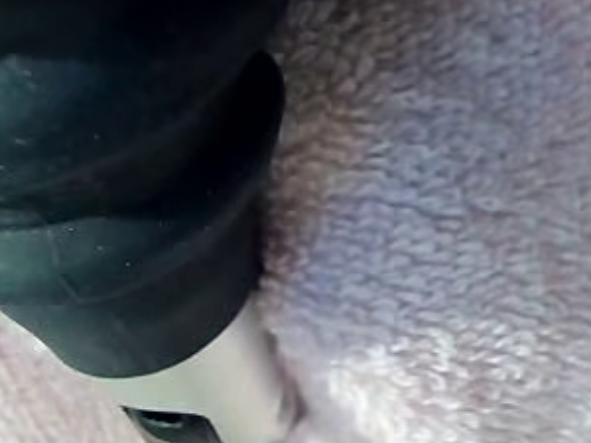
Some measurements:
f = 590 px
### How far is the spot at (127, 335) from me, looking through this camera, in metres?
0.07m

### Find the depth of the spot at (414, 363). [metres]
0.07m

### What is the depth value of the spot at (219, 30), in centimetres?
6cm

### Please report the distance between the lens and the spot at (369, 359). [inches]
3in

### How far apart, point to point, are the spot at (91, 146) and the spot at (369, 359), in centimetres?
4cm

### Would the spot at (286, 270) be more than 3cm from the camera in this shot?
yep

